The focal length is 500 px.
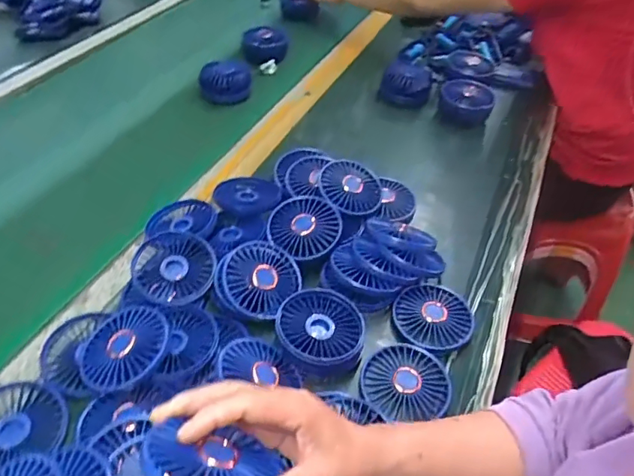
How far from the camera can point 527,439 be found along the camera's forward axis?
0.42 metres

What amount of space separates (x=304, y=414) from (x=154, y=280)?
0.892 feet

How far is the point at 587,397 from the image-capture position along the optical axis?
1.264ft

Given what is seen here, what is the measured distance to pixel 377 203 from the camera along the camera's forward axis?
64.3 centimetres

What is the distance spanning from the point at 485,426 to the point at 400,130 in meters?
0.53

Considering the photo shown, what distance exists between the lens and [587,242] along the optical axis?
1102mm

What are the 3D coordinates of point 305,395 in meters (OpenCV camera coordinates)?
(-0.008, 0.107, 0.343)

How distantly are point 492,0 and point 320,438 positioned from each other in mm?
750

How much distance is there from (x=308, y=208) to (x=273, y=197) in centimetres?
6.8

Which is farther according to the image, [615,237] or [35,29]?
[615,237]

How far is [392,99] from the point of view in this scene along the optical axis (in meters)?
0.85

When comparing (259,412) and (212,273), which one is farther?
(212,273)

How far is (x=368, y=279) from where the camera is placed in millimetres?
545

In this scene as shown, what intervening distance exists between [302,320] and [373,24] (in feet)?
2.21

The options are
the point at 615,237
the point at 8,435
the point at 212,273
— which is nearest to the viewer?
the point at 8,435

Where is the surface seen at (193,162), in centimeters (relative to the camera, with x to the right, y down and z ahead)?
(-32.8, -20.0, 133.3)

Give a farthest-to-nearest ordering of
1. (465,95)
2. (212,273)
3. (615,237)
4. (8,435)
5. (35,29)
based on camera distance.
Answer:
(615,237)
(35,29)
(465,95)
(212,273)
(8,435)

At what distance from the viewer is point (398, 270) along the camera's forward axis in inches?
21.59

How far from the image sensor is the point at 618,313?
1.56 meters

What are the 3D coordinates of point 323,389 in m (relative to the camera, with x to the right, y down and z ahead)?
(0.007, 0.150, 0.499)

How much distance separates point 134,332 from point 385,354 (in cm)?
24.7

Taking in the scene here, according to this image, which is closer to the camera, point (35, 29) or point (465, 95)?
point (465, 95)

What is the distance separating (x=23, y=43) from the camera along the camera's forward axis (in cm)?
96.0
